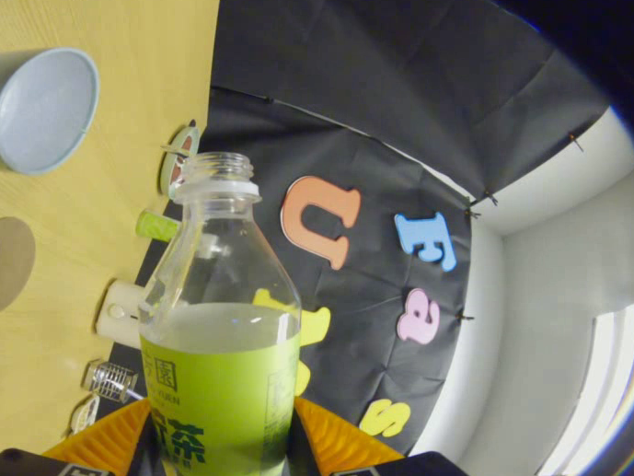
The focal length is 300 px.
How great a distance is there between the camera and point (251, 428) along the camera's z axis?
0.261 feet

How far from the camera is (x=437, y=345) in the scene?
1157 millimetres

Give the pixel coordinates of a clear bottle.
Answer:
[219, 338]

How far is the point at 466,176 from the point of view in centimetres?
137.5

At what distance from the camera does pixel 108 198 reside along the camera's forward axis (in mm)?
438

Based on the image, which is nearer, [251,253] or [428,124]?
[251,253]

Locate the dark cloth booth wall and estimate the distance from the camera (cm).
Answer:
[366, 98], 105.3 cm

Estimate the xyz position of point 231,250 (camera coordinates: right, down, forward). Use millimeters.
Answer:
(-28, 5, 95)

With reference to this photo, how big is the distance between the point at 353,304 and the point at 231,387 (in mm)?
959

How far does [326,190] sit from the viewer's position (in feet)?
3.490

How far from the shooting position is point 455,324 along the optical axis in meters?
1.240

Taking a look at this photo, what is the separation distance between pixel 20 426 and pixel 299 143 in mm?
1231

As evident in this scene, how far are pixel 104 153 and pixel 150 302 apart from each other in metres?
0.435

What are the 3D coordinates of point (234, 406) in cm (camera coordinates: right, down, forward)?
(-2.3, 6.1, 7.7)

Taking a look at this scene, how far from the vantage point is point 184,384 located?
74mm

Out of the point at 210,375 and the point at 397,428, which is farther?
the point at 397,428

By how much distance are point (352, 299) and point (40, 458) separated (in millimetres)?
1008

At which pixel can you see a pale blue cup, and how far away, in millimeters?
(12, 112), 85 millimeters

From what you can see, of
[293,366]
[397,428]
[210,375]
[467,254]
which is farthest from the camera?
[467,254]

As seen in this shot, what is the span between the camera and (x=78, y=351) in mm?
435
